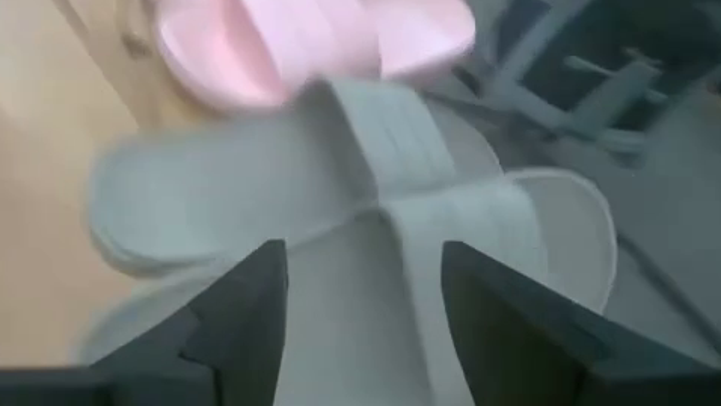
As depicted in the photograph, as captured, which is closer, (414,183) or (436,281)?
(436,281)

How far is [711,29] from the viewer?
113.0 cm

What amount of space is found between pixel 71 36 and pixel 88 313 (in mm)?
284

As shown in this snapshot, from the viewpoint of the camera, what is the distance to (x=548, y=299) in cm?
7.7

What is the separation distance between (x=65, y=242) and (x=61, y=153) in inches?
3.36

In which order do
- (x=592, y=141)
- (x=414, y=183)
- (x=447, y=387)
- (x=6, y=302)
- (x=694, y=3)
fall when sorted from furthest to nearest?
1. (x=592, y=141)
2. (x=694, y=3)
3. (x=6, y=302)
4. (x=414, y=183)
5. (x=447, y=387)

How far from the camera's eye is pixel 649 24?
1134 millimetres

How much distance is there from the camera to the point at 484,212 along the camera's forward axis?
0.711ft

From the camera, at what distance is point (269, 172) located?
0.954 feet

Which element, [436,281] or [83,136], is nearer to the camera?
[436,281]

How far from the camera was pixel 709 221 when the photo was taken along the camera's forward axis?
213.1 cm

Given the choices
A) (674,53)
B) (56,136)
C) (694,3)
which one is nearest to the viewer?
(56,136)

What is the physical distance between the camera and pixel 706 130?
8.050ft

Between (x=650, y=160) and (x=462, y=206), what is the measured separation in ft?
7.60

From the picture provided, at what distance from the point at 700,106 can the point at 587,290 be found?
2.82 metres

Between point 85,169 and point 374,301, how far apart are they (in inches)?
12.47

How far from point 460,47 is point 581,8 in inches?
35.78

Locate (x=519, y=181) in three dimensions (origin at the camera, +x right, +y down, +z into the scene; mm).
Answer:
(80, -11, 252)

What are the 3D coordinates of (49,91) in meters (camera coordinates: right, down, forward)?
(-0.291, -0.104, 0.430)

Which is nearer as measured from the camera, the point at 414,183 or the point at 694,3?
the point at 414,183

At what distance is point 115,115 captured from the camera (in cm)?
44.5

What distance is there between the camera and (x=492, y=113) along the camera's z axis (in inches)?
65.60

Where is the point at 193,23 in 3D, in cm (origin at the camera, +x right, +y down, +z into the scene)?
(-10.8, -11.6, 30.4)
